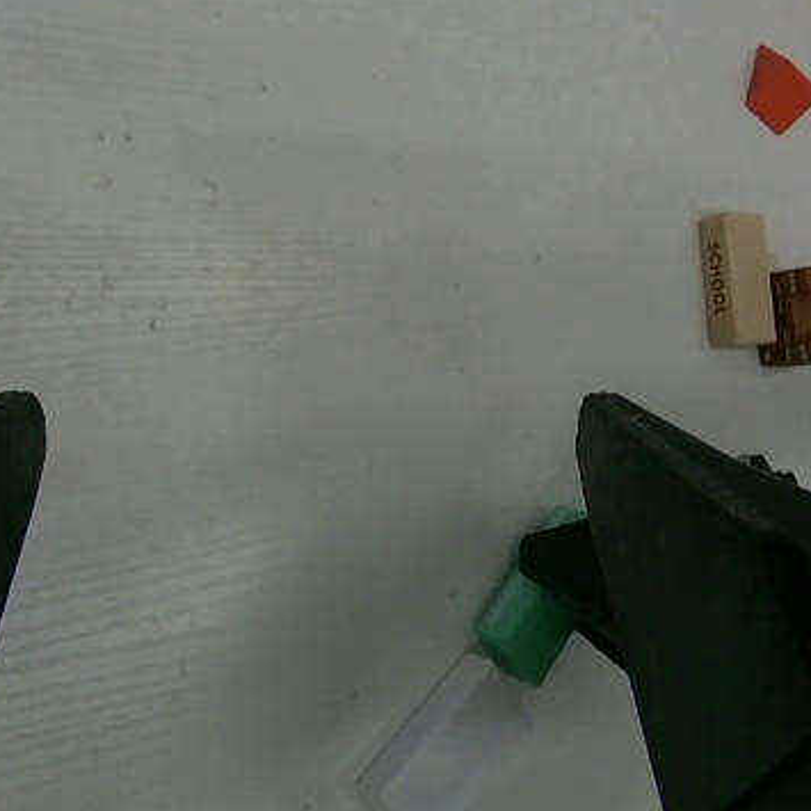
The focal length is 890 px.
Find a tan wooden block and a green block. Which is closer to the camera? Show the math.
Tan wooden block: at (734, 238), depth: about 39.9 cm
Green block: at (526, 627), depth: about 31.8 cm
Compare the depths: 31.8 < 39.9
Answer: green block
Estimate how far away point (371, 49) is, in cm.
32.3
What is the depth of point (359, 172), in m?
0.315
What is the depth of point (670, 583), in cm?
11.0
